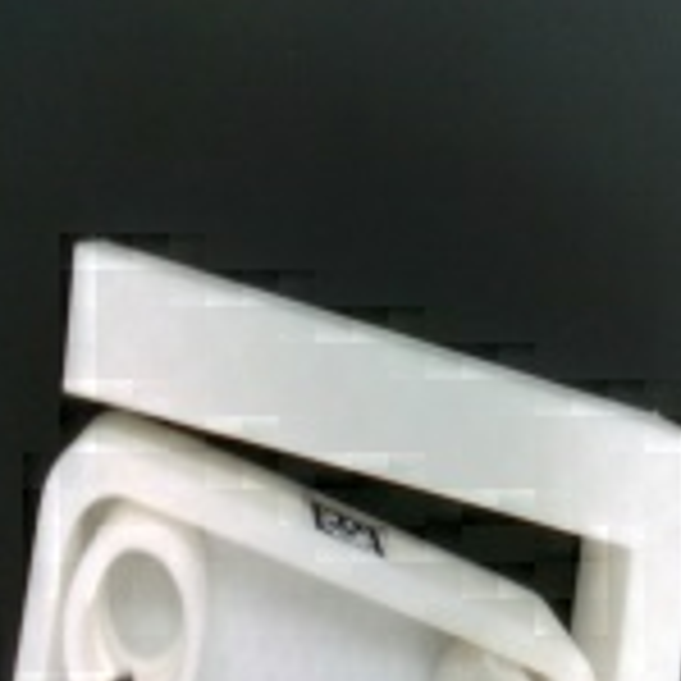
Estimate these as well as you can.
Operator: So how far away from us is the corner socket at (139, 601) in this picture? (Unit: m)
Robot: About 0.205m
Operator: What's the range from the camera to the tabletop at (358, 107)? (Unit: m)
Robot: About 0.213m
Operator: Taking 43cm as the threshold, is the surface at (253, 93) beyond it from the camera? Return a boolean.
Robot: False
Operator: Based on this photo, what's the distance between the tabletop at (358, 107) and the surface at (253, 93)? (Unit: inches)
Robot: About 1.2in
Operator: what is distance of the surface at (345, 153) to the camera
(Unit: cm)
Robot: About 21.3cm
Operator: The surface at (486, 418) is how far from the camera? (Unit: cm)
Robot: About 19.2cm
